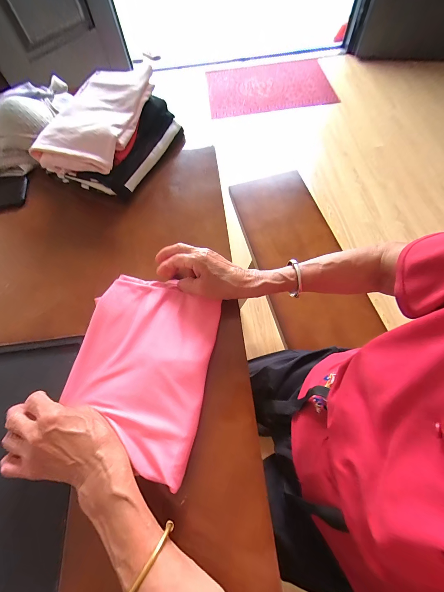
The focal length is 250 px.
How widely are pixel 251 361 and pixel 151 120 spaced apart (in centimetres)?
55.7

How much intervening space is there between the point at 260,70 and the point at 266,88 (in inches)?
8.65

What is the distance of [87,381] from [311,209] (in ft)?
2.347

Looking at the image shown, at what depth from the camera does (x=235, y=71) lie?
2.066m

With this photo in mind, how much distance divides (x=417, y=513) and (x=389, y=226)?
1.342 m

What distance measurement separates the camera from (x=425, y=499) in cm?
20.2

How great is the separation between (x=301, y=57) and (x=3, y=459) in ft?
9.399

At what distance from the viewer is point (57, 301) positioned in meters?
0.399

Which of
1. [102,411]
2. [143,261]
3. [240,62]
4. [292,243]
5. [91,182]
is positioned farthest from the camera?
[240,62]

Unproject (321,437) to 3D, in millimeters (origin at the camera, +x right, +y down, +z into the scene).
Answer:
(135, 192, 345)

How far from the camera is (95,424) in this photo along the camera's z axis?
0.279 metres

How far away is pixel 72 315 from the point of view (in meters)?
0.394

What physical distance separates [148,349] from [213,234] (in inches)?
8.71

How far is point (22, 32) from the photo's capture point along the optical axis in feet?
4.583

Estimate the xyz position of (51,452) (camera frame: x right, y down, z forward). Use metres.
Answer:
(-0.173, 0.158, 0.256)

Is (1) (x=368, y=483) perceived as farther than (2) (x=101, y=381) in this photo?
No

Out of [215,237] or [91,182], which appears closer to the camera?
[215,237]

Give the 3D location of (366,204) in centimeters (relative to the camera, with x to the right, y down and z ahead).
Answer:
(71.9, -45.5, 125.8)

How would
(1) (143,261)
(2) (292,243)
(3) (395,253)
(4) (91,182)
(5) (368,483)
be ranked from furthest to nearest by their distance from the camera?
(2) (292,243)
(4) (91,182)
(1) (143,261)
(3) (395,253)
(5) (368,483)

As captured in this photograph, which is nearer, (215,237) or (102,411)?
(102,411)

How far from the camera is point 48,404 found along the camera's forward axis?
281 millimetres

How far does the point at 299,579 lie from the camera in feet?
1.256

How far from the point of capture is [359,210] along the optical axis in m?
1.264
